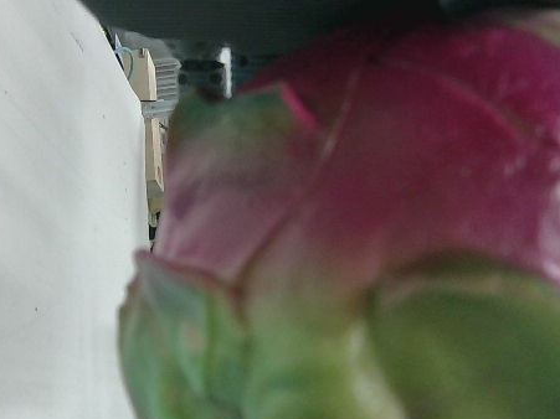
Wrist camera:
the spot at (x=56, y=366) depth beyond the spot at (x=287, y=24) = 58.2 cm
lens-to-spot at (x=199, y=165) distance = 9.1 cm
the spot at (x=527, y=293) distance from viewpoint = 6.8 cm
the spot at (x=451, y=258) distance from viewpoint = 7.0 cm
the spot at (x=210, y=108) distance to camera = 9.2 cm
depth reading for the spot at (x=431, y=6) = 8.7 cm
